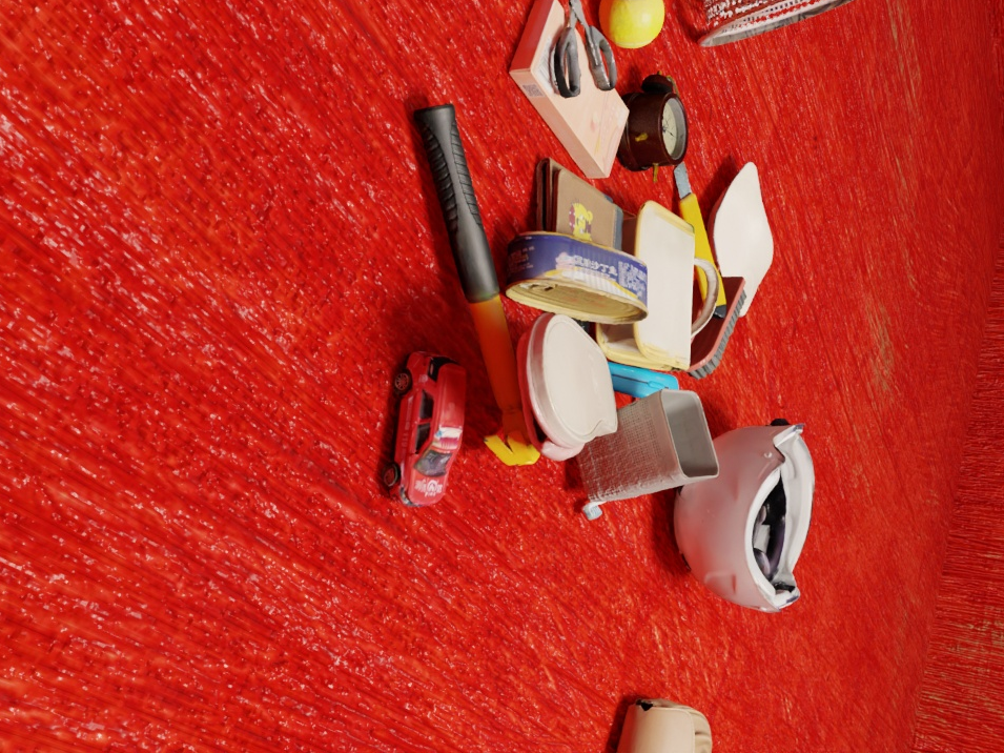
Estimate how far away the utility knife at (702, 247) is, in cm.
112.7
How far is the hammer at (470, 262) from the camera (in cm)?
77.9
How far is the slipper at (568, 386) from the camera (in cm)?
80.4
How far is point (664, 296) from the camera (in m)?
0.997
